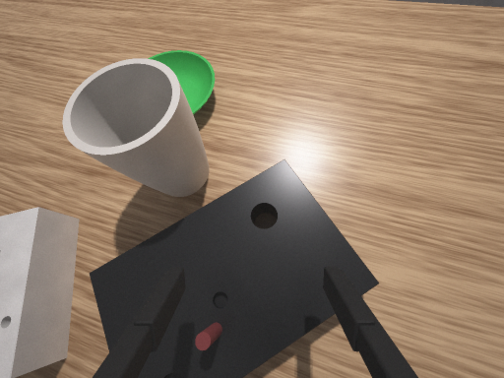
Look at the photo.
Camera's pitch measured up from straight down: 22 degrees
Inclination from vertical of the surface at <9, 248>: 90 degrees
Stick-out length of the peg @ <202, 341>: 3 centimeters
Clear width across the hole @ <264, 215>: 2 centimeters
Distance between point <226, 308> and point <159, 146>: 11 centimeters
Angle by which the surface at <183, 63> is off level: 43 degrees
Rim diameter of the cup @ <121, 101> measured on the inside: 6 centimeters
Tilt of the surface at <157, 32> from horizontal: 0 degrees
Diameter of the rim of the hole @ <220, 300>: 1 centimeter
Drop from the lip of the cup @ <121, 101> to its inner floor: 9 centimeters
